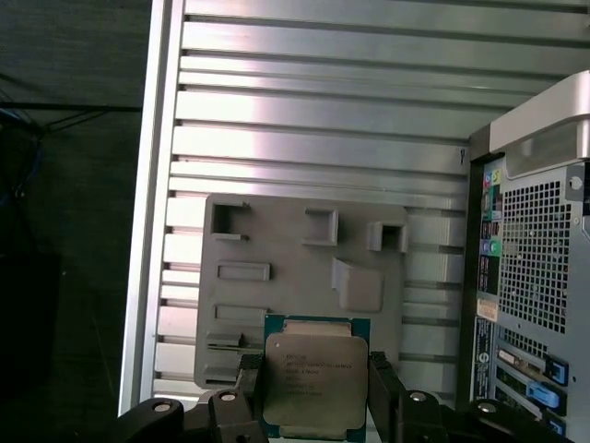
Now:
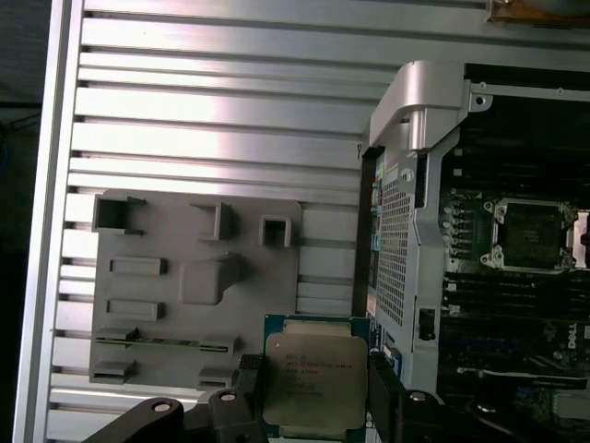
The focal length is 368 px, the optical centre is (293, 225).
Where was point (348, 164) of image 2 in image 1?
[452, 170]
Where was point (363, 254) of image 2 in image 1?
[472, 259]
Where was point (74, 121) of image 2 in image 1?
[174, 125]
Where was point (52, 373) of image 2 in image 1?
[154, 379]
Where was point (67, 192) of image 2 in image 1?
[168, 196]
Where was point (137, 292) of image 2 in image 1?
[243, 297]
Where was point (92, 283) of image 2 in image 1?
[196, 289]
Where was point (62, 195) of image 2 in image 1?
[163, 199]
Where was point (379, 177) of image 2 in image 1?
[493, 183]
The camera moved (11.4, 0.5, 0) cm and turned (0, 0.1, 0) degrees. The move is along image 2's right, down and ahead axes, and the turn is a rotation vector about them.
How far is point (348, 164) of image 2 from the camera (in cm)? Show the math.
In image 1: (452, 170)
Lens distortion: small
With the camera's turn undone = (452, 170) rotated by (0, -0.1, 0) degrees = (451, 170)
Shift in x = 451 − 348 = 103 px
Pixels from centre = 451 − 293 = 158 px
Depth = (focal length × move right − pixels from centre × move ahead) / shift = (368 × 11.4 − 158 × 0) / 103 = (4195.2 − 0) / 103 = 4195.2 / 103 = 40.7 cm
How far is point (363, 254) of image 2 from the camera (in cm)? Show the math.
In image 1: (472, 259)
Lens distortion: small
With the camera's turn undone = (472, 259) rotated by (0, -0.1, 0) degrees = (471, 259)
Shift in x = 471 − 363 = 108 px
Pixels from centre = 471 − 293 = 178 px
Depth = (focal length × move right − pixels from centre × move ahead) / shift = (368 × 11.4 − 178 × 0) / 108 = (4195.2 − 0) / 108 = 4195.2 / 108 = 38.8 cm
